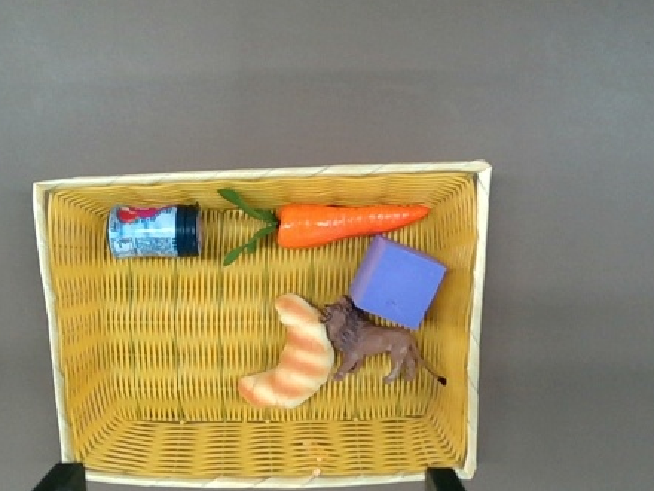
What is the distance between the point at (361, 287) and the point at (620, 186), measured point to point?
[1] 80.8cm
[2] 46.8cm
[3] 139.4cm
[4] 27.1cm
4
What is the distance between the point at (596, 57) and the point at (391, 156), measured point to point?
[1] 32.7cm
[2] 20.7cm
2
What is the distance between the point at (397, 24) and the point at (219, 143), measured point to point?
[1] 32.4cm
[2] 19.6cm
2
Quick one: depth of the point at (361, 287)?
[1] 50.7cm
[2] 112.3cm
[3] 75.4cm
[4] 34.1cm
1
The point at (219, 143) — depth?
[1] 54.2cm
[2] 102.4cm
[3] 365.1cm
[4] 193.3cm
1
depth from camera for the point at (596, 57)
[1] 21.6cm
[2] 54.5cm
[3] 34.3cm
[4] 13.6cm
2
